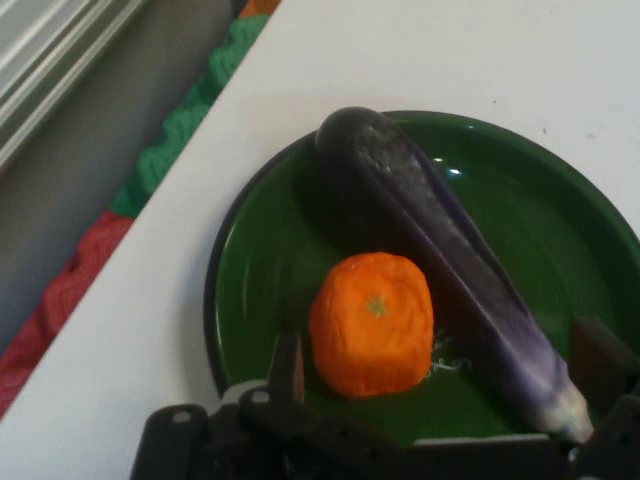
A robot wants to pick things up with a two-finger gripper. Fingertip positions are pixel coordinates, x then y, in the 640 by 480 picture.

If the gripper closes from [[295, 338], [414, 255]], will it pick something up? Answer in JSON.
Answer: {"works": false, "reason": "blocked"}

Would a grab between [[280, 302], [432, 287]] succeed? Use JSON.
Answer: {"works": true}

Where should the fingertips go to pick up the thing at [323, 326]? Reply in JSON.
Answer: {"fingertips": [[288, 338], [440, 326]]}

